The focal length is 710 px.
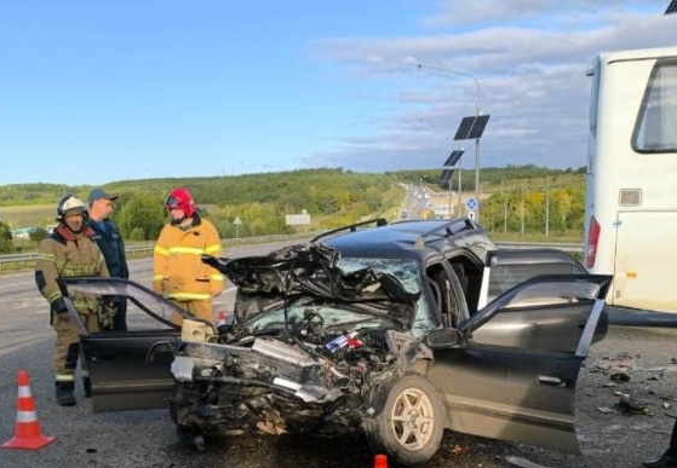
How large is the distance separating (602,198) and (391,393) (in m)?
5.54

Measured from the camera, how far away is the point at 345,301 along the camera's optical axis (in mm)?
5279

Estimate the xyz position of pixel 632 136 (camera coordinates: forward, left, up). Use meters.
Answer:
(8.76, -3.55, 1.18)

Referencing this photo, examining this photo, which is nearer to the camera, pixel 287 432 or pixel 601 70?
pixel 287 432

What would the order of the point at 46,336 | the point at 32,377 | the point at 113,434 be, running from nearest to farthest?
the point at 113,434 < the point at 32,377 < the point at 46,336

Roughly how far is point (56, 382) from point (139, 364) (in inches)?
70.2

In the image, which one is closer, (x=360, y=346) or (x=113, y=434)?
(x=360, y=346)

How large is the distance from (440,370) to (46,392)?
4.24 m

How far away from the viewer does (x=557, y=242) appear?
32.9m

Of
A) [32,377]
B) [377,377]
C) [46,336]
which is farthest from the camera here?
[46,336]

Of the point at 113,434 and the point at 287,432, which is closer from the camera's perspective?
the point at 287,432

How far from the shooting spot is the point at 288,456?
16.6 ft

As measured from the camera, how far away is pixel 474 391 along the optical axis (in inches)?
185

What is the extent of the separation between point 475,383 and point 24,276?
22.3 meters

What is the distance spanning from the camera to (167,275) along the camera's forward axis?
655 cm

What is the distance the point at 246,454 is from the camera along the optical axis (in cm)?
514

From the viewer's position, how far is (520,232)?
4627 centimetres

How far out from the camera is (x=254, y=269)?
209 inches

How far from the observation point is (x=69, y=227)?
256 inches

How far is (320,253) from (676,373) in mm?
4573

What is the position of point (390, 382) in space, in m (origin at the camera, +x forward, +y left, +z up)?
(4.52, -0.33, -0.95)

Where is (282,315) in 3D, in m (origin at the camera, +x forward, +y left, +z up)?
(5.41, 0.43, -0.62)

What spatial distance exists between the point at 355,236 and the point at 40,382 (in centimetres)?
382
